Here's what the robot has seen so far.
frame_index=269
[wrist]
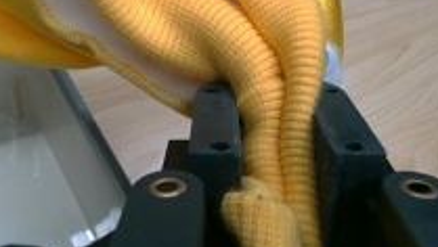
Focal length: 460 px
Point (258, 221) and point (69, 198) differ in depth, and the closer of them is point (258, 221).
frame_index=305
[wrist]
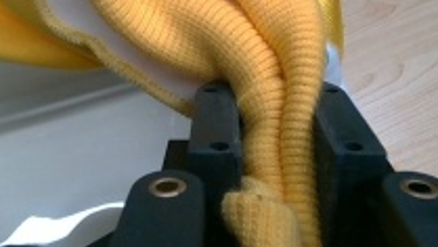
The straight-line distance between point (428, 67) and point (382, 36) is 4.8 cm.
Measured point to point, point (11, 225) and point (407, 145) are 27.4 cm apart.
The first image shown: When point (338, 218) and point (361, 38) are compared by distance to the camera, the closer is point (338, 218).
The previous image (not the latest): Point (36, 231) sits 27.5 cm from the camera.
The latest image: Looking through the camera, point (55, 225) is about 27.0 cm away.
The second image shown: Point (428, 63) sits 39.0 cm from the camera.
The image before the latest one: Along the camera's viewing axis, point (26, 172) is 29.5 cm out.
